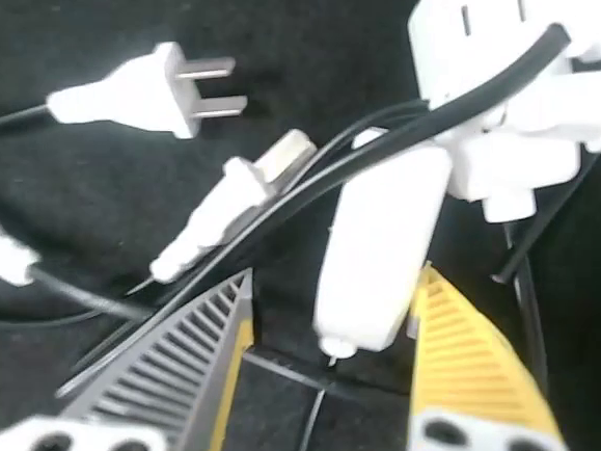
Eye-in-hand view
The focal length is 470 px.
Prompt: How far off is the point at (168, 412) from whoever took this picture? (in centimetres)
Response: around 8.2 centimetres

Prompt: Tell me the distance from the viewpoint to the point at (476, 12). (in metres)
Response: around 0.101 metres

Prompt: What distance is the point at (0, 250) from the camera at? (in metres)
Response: around 0.139 metres

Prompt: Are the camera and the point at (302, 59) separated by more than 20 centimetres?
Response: no

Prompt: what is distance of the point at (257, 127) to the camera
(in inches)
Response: around 5.2 inches

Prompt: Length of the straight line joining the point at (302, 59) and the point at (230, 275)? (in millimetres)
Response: around 63 millimetres

